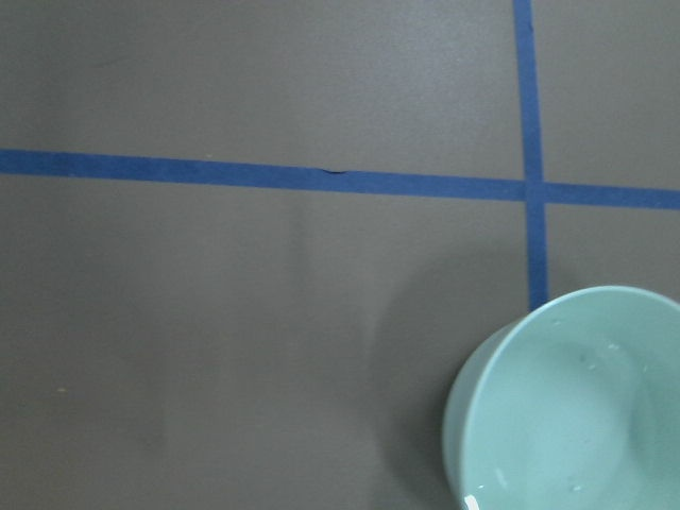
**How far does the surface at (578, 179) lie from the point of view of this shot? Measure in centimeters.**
23.3 cm.

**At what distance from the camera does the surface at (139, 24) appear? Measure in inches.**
8.1 in.

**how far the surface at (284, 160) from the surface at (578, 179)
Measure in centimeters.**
13.9 cm.

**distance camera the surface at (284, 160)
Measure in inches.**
8.3 in.

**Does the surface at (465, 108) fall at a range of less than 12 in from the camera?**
Yes.

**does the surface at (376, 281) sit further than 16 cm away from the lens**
Yes.

